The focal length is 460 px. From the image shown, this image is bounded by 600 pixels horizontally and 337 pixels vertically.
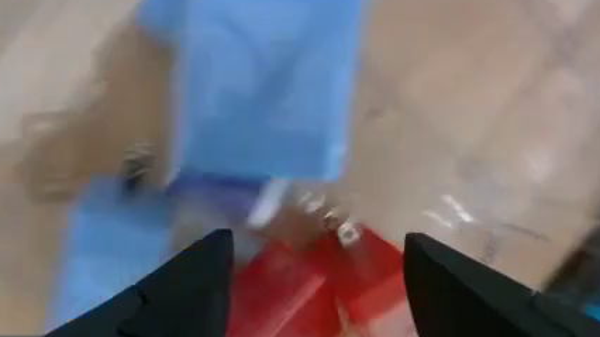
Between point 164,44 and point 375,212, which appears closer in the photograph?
point 164,44

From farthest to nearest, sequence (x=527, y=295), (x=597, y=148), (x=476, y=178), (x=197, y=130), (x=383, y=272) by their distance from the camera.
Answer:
(x=597, y=148)
(x=476, y=178)
(x=383, y=272)
(x=197, y=130)
(x=527, y=295)

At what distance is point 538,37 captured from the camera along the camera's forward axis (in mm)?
212

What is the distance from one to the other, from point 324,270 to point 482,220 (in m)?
0.098

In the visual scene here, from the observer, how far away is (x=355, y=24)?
0.120m

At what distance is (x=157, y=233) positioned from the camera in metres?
0.122

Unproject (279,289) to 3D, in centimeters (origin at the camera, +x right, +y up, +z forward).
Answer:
(-0.7, -4.2, 15.6)

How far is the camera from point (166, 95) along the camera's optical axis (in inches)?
6.46

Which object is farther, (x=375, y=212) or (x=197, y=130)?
(x=375, y=212)

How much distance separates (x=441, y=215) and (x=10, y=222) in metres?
0.178

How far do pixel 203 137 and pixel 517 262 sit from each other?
0.629 feet

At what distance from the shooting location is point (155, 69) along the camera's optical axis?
16.1 cm

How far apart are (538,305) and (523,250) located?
18.4 centimetres

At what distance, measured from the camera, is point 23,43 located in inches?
5.74

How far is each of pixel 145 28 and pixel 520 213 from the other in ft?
0.632

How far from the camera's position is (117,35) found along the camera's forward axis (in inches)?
6.09

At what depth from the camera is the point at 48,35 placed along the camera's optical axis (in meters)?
0.148

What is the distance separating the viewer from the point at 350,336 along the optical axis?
0.160 metres

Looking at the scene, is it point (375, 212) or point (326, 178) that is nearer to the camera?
point (326, 178)

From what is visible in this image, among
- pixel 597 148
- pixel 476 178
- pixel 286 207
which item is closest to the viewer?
pixel 286 207

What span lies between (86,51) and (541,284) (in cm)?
24.4

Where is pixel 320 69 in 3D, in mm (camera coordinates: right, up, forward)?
(5, 26, 120)

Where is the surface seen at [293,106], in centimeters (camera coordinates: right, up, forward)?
(-0.2, 1.6, 11.9)
